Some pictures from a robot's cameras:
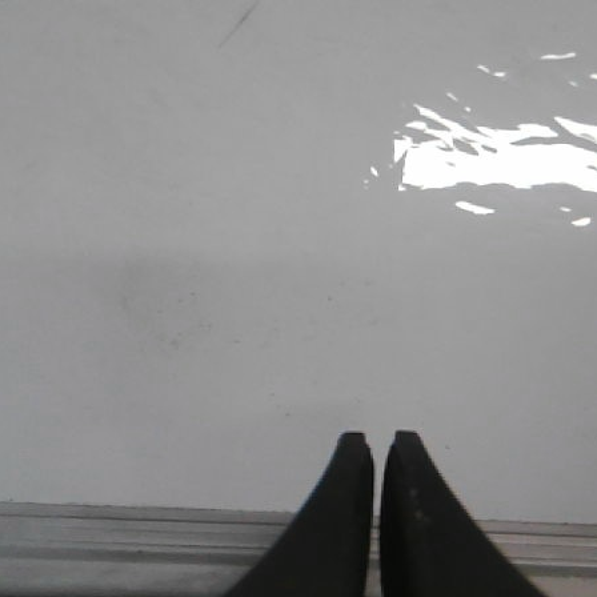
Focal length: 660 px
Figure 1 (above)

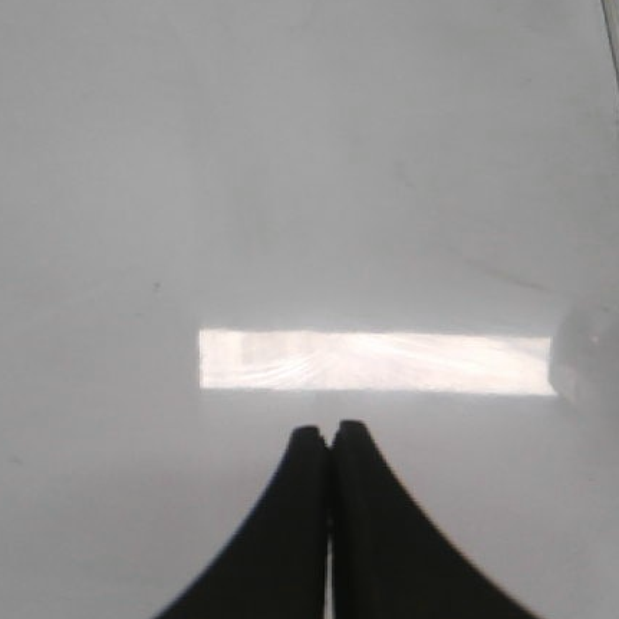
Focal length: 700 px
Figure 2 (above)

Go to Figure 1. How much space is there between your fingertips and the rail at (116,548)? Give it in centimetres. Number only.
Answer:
6.9
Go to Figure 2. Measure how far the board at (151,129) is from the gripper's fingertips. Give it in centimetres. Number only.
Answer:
19.4
